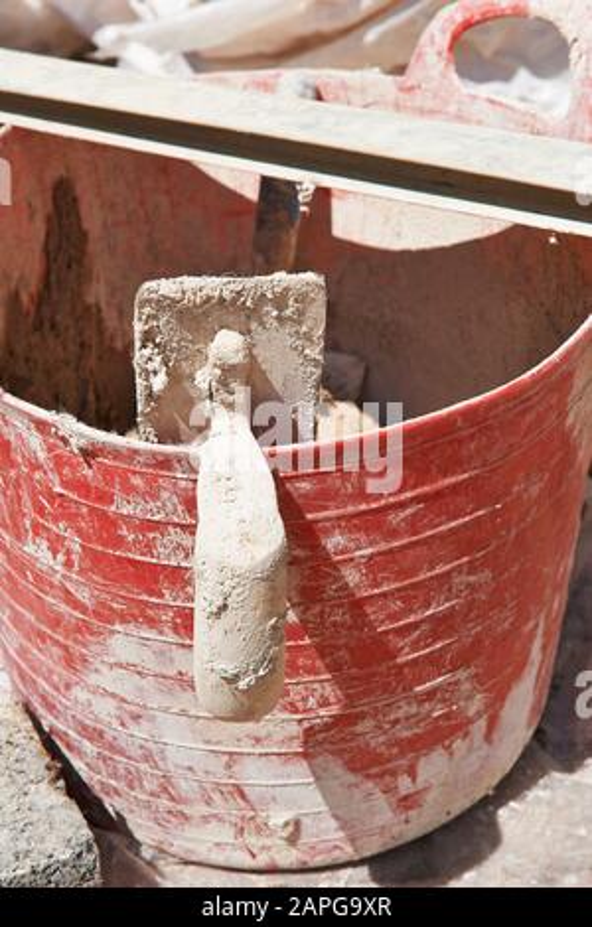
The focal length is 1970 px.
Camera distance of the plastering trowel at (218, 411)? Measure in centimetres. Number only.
95.7
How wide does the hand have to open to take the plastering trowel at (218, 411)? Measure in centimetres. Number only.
8.3
